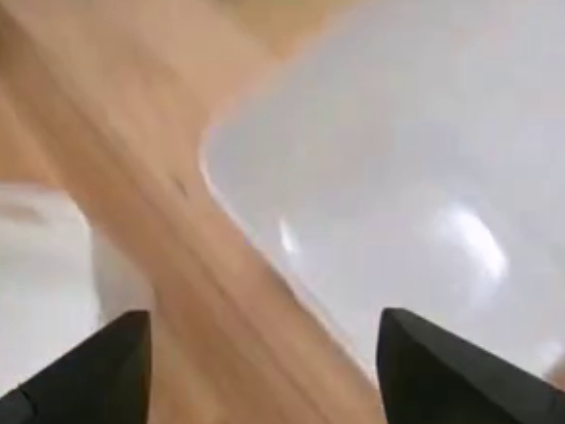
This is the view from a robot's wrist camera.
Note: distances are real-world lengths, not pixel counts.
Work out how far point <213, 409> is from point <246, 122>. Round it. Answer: It's about 0.14 m.
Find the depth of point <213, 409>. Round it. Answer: 0.28 m from the camera.
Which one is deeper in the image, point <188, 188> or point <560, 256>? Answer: Point <188, 188> is the farther one.
